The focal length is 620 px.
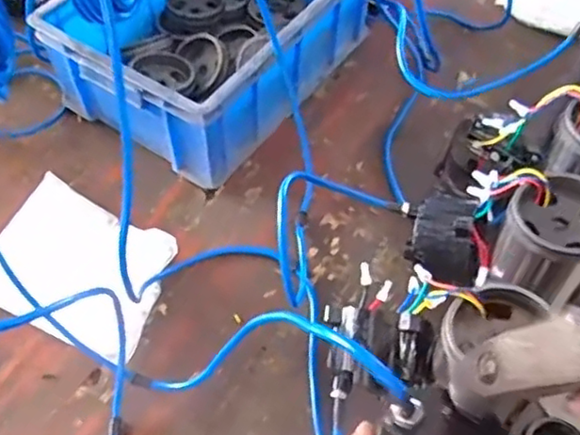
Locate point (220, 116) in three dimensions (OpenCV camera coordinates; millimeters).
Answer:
(-81, -115, 724)

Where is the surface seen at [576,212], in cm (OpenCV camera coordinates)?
(26.0, -0.3, 59.1)

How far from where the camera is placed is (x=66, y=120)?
89.3 centimetres

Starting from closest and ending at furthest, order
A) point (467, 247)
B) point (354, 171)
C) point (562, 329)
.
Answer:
point (562, 329) < point (467, 247) < point (354, 171)

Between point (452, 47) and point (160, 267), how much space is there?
0.560 meters

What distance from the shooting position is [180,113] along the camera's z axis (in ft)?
2.368

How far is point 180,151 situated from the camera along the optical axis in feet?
2.583

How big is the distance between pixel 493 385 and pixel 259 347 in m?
0.371

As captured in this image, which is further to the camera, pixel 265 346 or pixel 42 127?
pixel 42 127

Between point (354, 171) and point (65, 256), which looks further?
point (354, 171)

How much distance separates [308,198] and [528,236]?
0.980 feet

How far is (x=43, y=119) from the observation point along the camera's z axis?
925 millimetres

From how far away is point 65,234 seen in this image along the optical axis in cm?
75.8

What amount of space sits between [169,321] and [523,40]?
2.283ft

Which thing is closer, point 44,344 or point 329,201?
point 44,344

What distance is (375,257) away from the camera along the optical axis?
77.0 cm

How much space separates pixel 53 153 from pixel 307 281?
40.8cm

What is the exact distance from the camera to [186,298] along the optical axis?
0.725 metres

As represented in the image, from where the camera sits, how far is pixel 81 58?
771mm

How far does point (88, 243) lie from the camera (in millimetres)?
749

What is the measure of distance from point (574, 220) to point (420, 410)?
29.1cm

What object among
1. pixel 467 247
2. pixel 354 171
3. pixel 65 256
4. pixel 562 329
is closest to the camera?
pixel 562 329

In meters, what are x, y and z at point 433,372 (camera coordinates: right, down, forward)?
(0.128, 0.140, 0.562)
